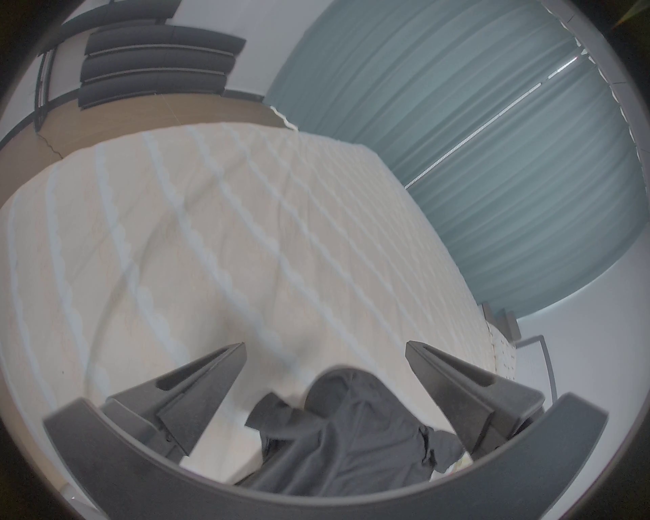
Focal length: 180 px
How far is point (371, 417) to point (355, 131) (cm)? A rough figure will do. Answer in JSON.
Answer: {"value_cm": 164}
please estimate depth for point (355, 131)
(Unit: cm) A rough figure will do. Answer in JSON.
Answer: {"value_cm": 122}
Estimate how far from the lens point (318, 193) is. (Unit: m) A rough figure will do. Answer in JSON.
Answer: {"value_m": 0.35}
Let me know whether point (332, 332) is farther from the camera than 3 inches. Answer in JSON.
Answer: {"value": true}
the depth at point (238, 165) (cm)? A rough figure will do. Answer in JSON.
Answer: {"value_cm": 25}
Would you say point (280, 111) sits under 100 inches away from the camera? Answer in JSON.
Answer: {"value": true}
